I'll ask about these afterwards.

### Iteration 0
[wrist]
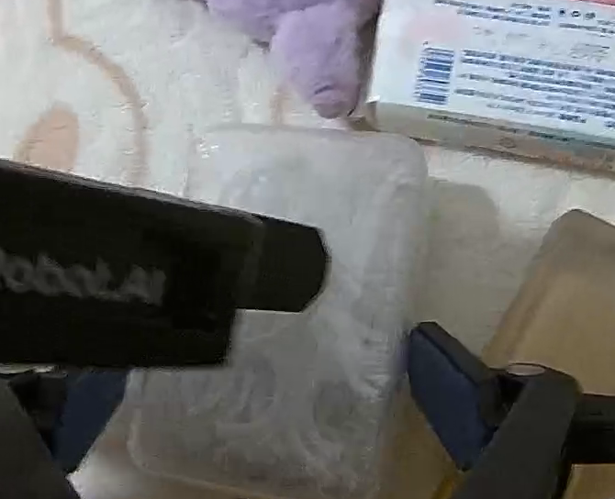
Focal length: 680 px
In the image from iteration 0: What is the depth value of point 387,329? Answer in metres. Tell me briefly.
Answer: The camera sees point 387,329 at a depth of 0.13 m.
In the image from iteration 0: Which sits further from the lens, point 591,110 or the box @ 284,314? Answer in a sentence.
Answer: Comparing how far the box @ 284,314 and point 591,110 are from the camera, the farther is point 591,110.

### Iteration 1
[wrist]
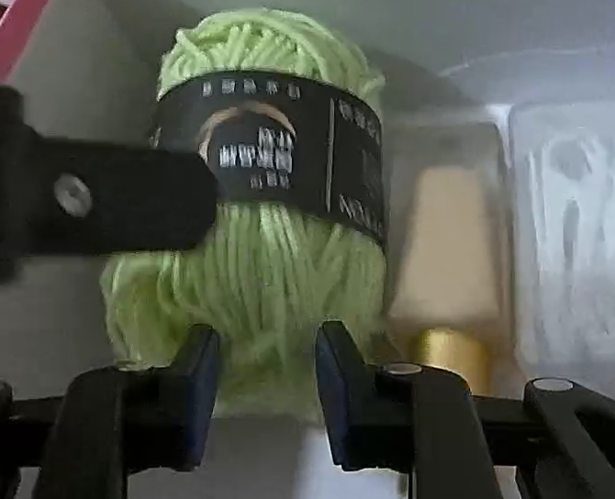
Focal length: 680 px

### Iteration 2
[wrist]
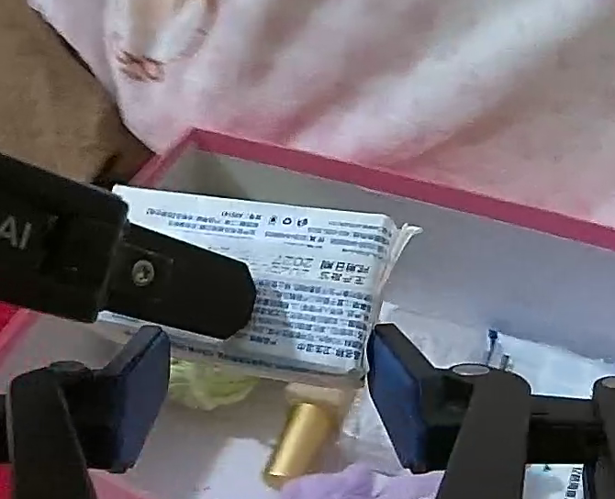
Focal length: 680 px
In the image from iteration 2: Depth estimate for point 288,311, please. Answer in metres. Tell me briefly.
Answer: The z-distance from the camera to point 288,311 is 0.15 m.
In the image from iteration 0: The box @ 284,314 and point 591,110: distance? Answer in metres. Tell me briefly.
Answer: Going straight from the box @ 284,314 to point 591,110 covers 0.09 m.
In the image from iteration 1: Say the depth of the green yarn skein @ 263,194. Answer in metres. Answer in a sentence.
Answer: The camera is separated from the green yarn skein @ 263,194 by 0.17 m.
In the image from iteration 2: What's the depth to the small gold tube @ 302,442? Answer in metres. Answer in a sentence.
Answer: The small gold tube @ 302,442 is at a depth of 0.34 m.
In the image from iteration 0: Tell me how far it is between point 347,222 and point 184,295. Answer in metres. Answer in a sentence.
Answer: A straight line from point 347,222 to point 184,295 would be 0.06 m long.
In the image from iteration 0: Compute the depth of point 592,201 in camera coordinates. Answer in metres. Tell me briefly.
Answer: The camera sees point 592,201 at a depth of 0.17 m.
